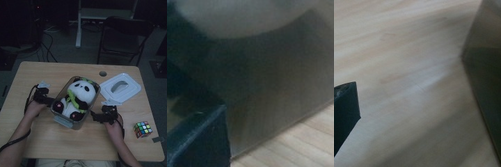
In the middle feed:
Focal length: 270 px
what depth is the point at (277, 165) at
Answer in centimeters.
approx. 13.5 centimeters
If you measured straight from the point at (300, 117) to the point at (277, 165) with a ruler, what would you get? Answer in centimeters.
approx. 2.9 centimeters
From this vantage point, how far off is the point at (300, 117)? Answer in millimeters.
approx. 145 millimeters
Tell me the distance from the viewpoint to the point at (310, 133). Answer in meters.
approx. 0.141 meters
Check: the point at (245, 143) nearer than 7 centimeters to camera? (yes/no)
no
